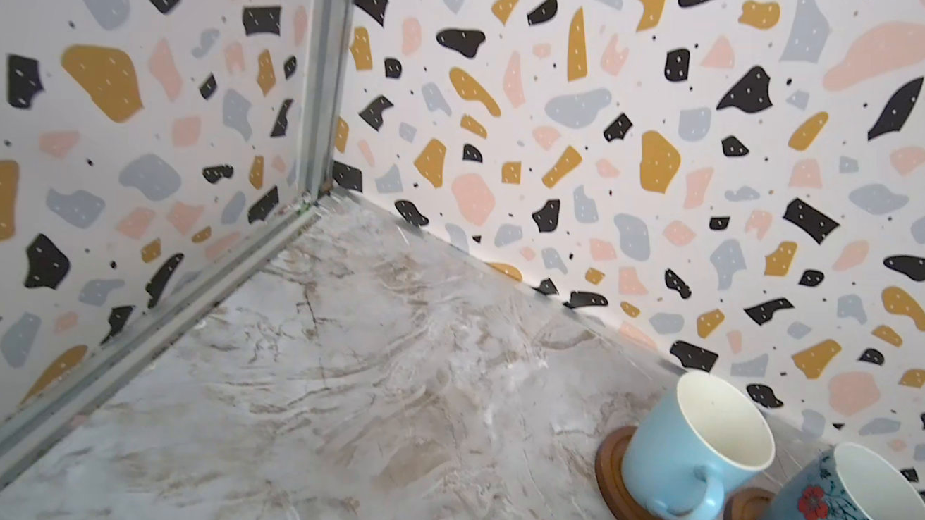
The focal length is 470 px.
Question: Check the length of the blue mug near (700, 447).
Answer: 11.9 centimeters

